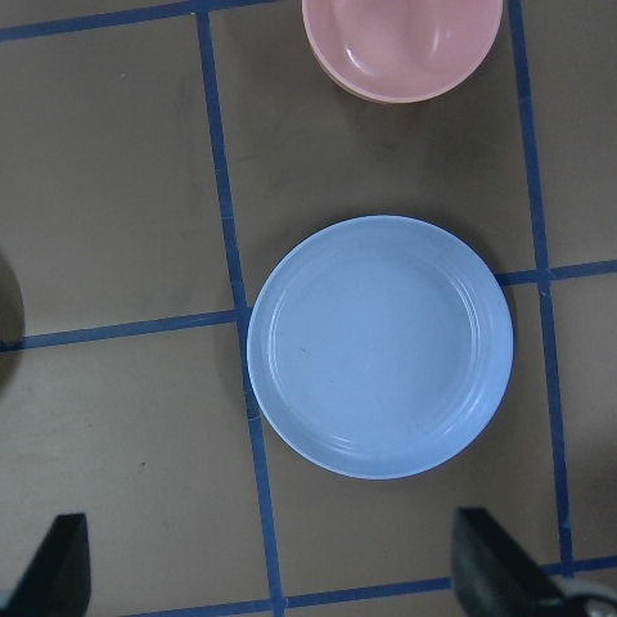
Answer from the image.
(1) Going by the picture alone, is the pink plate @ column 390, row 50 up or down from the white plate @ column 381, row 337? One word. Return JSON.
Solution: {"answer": "up"}
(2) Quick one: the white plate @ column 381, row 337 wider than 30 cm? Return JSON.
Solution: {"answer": false}
